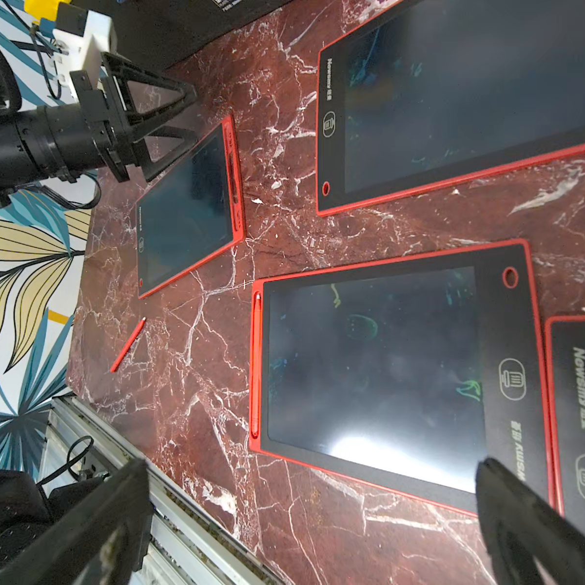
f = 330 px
Question: What's your best estimate of how long the small tablet @ (397, 374) is (cm)?
Answer: Maybe 22.3 centimetres.

Question: How far apart, point to point, are the small tablet @ (397, 374) and the red stylus @ (140, 325) (cm)?
Answer: Around 37.1 centimetres.

Question: Please tell me whether the small tablet @ (397, 374) or the red stylus @ (140, 325) is farther from the camera.
Answer: The red stylus, by depth.

